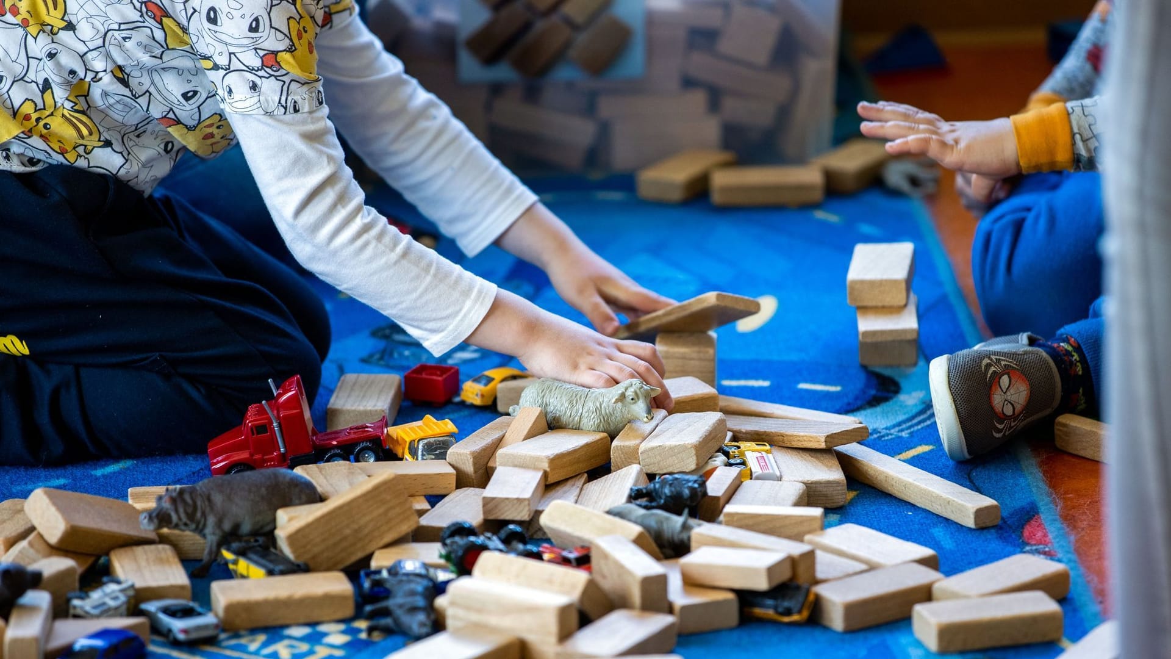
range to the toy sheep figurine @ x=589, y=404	98.7 centimeters.
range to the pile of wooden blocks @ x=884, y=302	117.9 centimeters.
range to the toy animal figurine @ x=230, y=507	87.6 centimeters.
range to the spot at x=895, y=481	95.8 centimeters.
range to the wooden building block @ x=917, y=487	94.4 centimeters.
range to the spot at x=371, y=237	96.3 centimeters.
